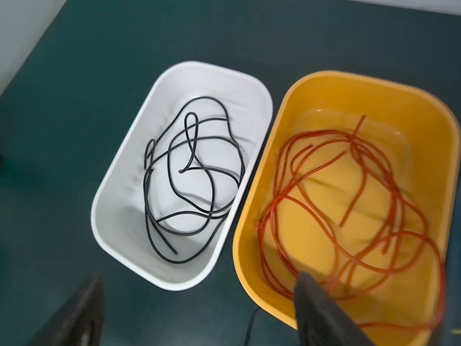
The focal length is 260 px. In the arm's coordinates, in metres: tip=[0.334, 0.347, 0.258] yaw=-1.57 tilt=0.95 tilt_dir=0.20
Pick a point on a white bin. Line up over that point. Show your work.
White bin: pixel (120, 221)
Spot straight below the gripper: (245, 279)
Offset right in the image ≈ -0.160 m
Offset up in the image ≈ 0.064 m
Image right, in the arm's axes = (cos(yaw), sin(yaw)) = (cos(-1.57), sin(-1.57)) = (0.001, -1.000)
Image up, in the arm's axes = (-sin(yaw), cos(yaw)) = (1.000, 0.001)
Move = offset right × image right + offset up × image up = -0.160 × (0.001, -1.000) + 0.064 × (1.000, 0.001) = (0.064, 0.160) m
Goal = tip + move = (0.334, 0.347) + (0.064, 0.160) = (0.398, 0.507) m
Length of the move = √(0.064² + 0.160²) = 0.172 m
Lined up already (within 0.02 m)? 0.172 ≥ 0.02, so no
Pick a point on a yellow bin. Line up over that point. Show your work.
Yellow bin: pixel (435, 155)
Spot straight below the gripper: (245, 279)
Offset right in the image ≈ 0.196 m
Offset up in the image ≈ 0.103 m
Image right, in the arm's axes = (cos(yaw), sin(yaw)) = (cos(-1.57), sin(-1.57)) = (0.001, -1.000)
Image up, in the arm's axes = (-sin(yaw), cos(yaw)) = (1.000, 0.001)
Move = offset right × image right + offset up × image up = 0.196 × (0.001, -1.000) + 0.103 × (1.000, 0.001) = (0.103, -0.196) m
Goal = tip + move = (0.334, 0.347) + (0.103, -0.196) = (0.437, 0.151) m
Length of the move = √(0.103² + (-0.196)²) = 0.221 m
Lined up already (within 0.02 m)? 0.221 ≥ 0.02, so no
